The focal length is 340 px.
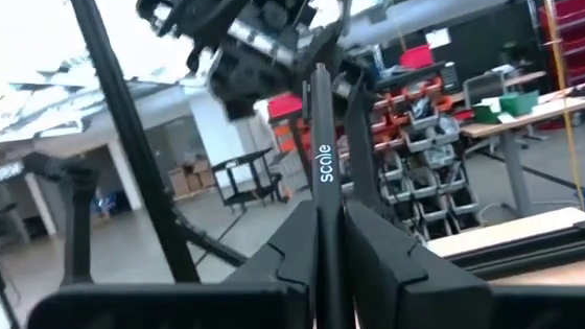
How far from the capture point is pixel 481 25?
4308mm

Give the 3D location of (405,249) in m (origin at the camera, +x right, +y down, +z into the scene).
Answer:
(0.024, 0.018, 0.071)

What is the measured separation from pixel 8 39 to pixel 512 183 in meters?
4.557

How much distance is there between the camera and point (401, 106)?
2.055m

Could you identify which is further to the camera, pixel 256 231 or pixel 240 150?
pixel 240 150

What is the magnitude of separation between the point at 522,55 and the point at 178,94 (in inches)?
184.61

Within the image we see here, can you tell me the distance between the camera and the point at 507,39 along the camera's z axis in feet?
13.885

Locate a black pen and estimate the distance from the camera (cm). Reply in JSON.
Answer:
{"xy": [322, 178], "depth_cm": 10.2}

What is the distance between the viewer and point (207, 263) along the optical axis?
337.0 cm

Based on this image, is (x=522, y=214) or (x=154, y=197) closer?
(x=154, y=197)

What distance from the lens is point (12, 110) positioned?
416.5 cm

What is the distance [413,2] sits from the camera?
14.789ft

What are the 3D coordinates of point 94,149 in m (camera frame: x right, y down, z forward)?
(-2.706, -0.201, 4.612)

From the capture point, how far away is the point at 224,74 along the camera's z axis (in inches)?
11.09

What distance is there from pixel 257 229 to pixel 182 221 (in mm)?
3395

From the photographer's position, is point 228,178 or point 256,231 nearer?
point 256,231

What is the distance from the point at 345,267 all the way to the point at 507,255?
1.998 ft

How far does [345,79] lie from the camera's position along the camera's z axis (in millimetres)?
297
